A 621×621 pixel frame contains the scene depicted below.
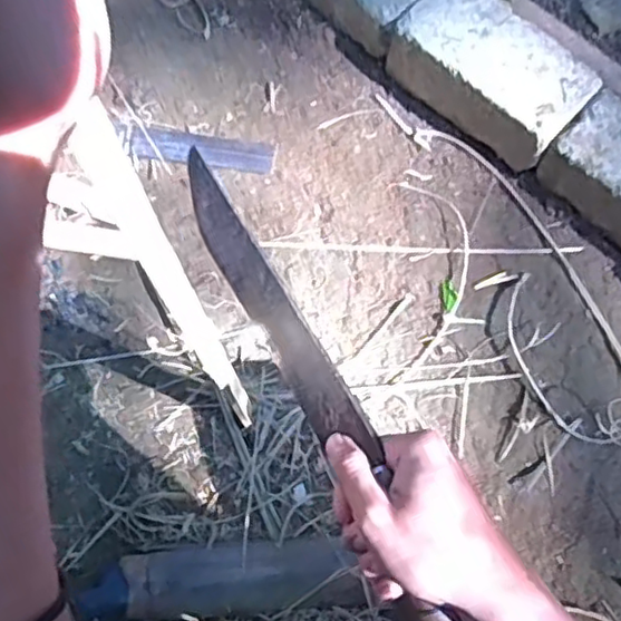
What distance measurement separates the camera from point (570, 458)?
0.714 meters

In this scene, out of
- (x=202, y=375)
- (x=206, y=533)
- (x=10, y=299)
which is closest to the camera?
(x=10, y=299)

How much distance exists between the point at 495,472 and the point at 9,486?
2.056 feet

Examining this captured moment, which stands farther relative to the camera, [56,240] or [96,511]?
[56,240]

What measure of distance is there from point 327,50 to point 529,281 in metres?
0.358

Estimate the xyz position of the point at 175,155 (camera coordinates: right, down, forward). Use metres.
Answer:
(-0.149, -0.161, 0.837)

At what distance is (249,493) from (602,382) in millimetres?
386

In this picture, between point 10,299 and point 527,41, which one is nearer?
point 10,299

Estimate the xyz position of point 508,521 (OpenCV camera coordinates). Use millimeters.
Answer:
(196, 210, 689)

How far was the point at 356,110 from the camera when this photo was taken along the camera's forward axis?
88.0 cm

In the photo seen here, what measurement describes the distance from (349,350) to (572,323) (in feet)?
0.792

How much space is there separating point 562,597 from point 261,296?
1.463 feet

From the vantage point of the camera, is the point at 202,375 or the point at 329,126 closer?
the point at 202,375

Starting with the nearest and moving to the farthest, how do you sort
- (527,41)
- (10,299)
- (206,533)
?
(10,299)
(206,533)
(527,41)

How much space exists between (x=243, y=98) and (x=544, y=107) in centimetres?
33.2

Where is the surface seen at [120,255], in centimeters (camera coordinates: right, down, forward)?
(-20.3, -5.2, 79.0)

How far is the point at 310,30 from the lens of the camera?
2.990 ft

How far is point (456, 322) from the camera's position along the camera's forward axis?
771 millimetres

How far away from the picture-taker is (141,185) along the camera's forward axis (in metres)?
0.827

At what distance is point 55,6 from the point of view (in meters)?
0.121

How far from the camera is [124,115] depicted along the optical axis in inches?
33.43

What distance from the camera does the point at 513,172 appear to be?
2.767 ft

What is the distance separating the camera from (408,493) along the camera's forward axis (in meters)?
0.348
